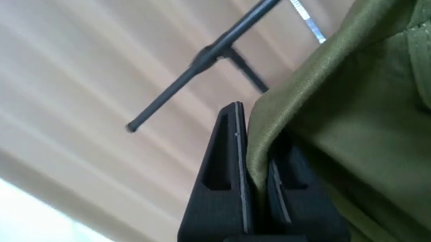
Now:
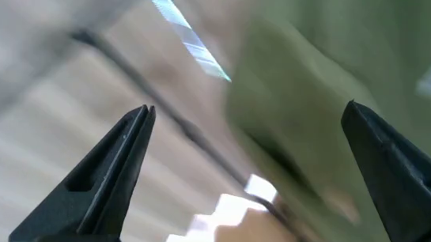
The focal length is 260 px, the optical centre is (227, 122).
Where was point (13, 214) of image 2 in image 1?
[150, 192]
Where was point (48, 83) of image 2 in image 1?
[184, 87]
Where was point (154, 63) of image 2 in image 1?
[278, 69]
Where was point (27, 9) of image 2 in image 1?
[175, 23]
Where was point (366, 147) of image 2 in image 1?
on the gripper
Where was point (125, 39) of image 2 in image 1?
[252, 45]
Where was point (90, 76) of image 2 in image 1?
[218, 81]
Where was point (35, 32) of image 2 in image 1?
[179, 43]
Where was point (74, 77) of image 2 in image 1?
[205, 81]
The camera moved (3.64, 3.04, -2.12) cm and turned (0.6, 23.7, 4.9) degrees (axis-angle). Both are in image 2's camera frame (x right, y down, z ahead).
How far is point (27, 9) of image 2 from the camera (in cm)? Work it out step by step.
Match in image 1: (175, 23)
Lens distortion: small
Without the rotation = (175, 23) rotated by (-0.6, -23.7, -4.9) degrees = (35, 17)
Disparity in x = 35 - 27 = 8 px, too small to triangulate
Depth by eye: about 59.7 cm
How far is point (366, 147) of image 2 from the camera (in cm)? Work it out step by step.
Match in image 1: it moves with the camera, so can't triangulate
Depth by eye: about 12.1 cm
